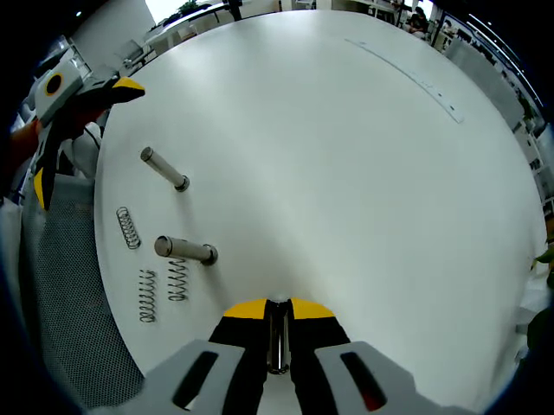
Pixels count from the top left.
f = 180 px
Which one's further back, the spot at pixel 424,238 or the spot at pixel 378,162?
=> The spot at pixel 378,162
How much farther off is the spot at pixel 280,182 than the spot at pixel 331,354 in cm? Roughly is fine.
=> 10 cm
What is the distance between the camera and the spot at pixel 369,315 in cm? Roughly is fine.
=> 11 cm
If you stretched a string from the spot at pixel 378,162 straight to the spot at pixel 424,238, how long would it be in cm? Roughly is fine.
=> 8 cm
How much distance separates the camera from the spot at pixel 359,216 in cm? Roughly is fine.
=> 14 cm
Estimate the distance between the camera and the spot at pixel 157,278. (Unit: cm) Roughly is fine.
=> 14 cm
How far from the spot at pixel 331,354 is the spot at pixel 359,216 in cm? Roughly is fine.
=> 11 cm
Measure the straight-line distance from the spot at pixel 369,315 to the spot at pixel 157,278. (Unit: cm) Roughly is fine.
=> 19 cm
